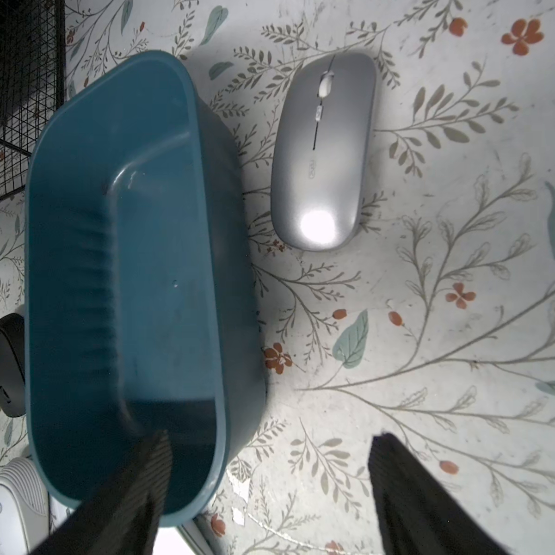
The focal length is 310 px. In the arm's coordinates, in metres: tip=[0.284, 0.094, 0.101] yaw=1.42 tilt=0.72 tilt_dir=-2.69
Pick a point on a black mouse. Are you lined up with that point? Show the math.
Black mouse: pixel (3, 338)
Going straight down, the gripper lands at: (347, 383)
Error right in the picture ≈ -0.334 m
Error up in the picture ≈ 0.010 m
Picture right, in the arm's axes = (cos(yaw), sin(yaw)) = (cos(1.42), sin(1.42)) = (0.150, 0.989)
Picture up, in the arm's axes = (-sin(yaw), cos(yaw)) = (-0.989, 0.150)
Move = error right × picture right + error up × picture up = -0.334 × (0.150, 0.989) + 0.010 × (-0.989, 0.150) = (-0.060, -0.329) m
Target = tip + move = (0.284, 0.094) + (-0.060, -0.329) = (0.224, -0.235) m
Distance to move = √((-0.060)² + (-0.329)²) = 0.334 m
Lined up (within 0.02 m)? 0.334 ≥ 0.02, so no
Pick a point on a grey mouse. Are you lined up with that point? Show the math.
Grey mouse: pixel (323, 132)
Going straight down, the gripper lands at: (347, 383)
Error right in the picture ≈ -0.006 m
Error up in the picture ≈ 0.135 m
Picture right, in the arm's axes = (cos(yaw), sin(yaw)) = (cos(1.42), sin(1.42)) = (0.150, 0.989)
Picture up, in the arm's axes = (-sin(yaw), cos(yaw)) = (-0.989, 0.150)
Move = error right × picture right + error up × picture up = -0.006 × (0.150, 0.989) + 0.135 × (-0.989, 0.150) = (-0.134, 0.014) m
Target = tip + move = (0.284, 0.094) + (-0.134, 0.014) = (0.150, 0.108) m
Distance to move = √((-0.134)² + 0.014²) = 0.135 m
Lined up (within 0.02 m)? 0.135 ≥ 0.02, so no
